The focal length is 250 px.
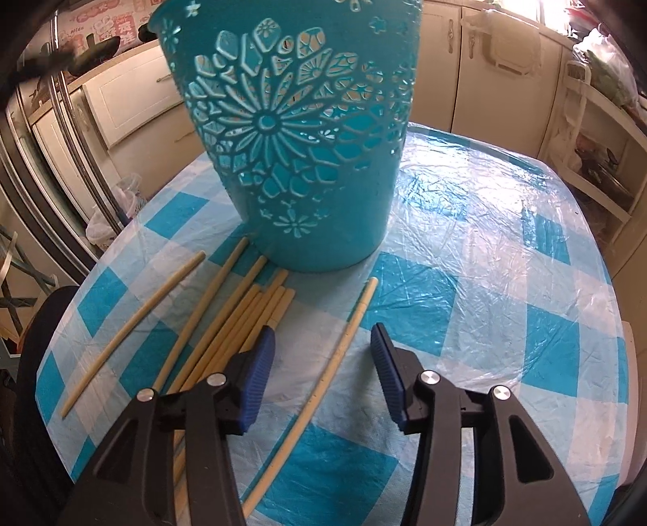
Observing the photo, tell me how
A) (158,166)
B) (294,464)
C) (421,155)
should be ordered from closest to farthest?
(294,464) < (421,155) < (158,166)

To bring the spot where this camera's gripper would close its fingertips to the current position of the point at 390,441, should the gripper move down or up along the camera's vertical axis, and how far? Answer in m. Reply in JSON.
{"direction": "down", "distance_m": 0.042}

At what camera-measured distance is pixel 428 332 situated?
0.124m

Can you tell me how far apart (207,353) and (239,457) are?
60mm

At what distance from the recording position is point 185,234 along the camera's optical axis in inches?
7.47

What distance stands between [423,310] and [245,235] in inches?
5.33

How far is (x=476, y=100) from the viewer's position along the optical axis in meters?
0.594

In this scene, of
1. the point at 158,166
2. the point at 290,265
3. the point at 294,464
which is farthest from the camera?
the point at 158,166

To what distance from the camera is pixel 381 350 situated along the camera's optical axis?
9.8cm

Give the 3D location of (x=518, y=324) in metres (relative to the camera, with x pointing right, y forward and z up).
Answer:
(0.121, 0.116, -0.033)

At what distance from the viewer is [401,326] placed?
12.8cm

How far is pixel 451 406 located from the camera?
60 millimetres

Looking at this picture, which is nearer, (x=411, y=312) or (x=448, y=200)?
(x=411, y=312)

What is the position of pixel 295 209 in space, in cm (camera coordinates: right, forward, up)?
(-1.2, 11.0, 2.8)

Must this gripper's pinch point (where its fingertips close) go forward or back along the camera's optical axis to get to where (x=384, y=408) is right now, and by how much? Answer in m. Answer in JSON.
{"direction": "back", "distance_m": 0.026}

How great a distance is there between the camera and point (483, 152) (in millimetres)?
233

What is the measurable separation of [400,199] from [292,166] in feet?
0.417

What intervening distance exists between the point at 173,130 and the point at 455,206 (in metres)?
1.215

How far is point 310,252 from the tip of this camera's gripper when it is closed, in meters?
0.048

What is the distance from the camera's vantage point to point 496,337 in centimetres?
11.5

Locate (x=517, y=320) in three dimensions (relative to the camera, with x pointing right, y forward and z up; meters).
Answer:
(0.122, 0.118, -0.031)

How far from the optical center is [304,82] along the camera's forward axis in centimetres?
6.1

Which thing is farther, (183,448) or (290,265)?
(290,265)

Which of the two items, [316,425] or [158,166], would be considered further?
[158,166]

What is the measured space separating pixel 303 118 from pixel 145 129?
114.4 centimetres

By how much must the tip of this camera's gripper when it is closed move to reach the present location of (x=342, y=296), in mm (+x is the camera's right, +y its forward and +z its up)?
(10, 14, 22)

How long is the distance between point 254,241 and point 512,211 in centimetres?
22.1
